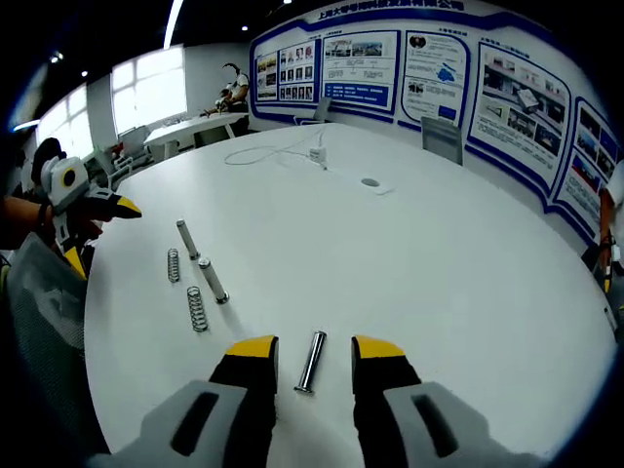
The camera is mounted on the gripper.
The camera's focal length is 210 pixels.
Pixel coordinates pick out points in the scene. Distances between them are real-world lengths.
the spot at [437, 236] / the spot at [297, 414] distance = 31 centimeters.
the spot at [309, 297] / the spot at [215, 93] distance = 490 centimeters.
the spot at [244, 190] / the spot at [284, 416] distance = 38 centimeters.
the spot at [297, 414] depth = 12 centimeters.
the spot at [309, 297] distance from lens = 21 centimeters.
the spot at [244, 190] camera range = 39 centimeters.
the spot at [284, 416] depth estimate = 12 centimeters.
the spot at [437, 236] or the spot at [215, 93] farther away = The spot at [215, 93].
